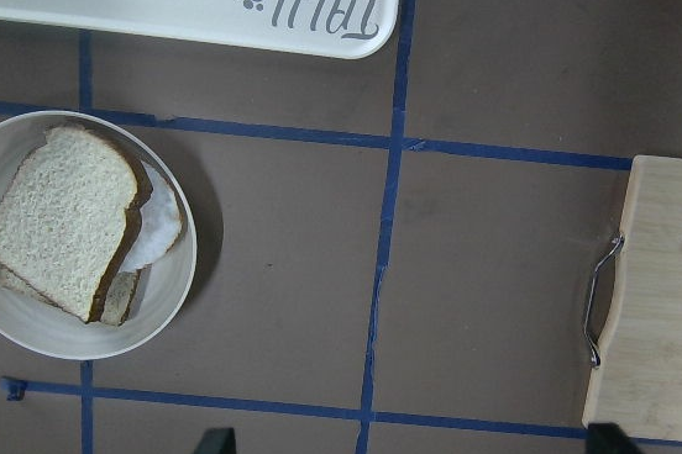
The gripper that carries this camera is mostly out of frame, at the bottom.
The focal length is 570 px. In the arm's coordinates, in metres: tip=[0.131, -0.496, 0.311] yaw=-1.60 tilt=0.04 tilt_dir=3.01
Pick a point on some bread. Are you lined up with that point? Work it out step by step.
Bread: pixel (63, 231)
Spot straight below the gripper: (381, 245)
Gap right in the picture ≈ -0.236 m
Gap up in the picture ≈ 0.025 m
Picture right, in the arm's axes = (cos(yaw), sin(yaw)) = (cos(-1.60), sin(-1.60)) = (-0.029, -1.000)
Picture up, in the arm's axes = (-sin(yaw), cos(yaw)) = (1.000, -0.029)
Move = gap right × picture right + gap up × picture up = -0.236 × (-0.029, -1.000) + 0.025 × (1.000, -0.029) = (0.032, 0.235) m
New position = tip + move = (0.131, -0.496) + (0.032, 0.235) = (0.163, -0.261) m
Length of the move = √(0.032² + 0.235²) = 0.237 m
Lined up (within 0.02 m)? 0.237 ≥ 0.02, so no
